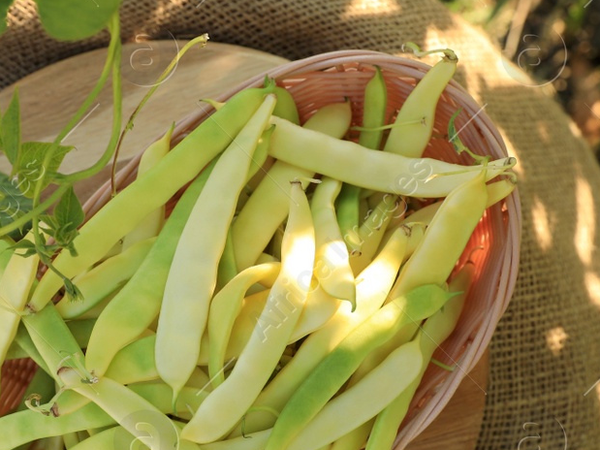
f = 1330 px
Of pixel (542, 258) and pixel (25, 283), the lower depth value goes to pixel (25, 283).
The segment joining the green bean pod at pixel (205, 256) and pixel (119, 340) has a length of 5 cm.
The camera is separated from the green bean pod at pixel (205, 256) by 53 cm.
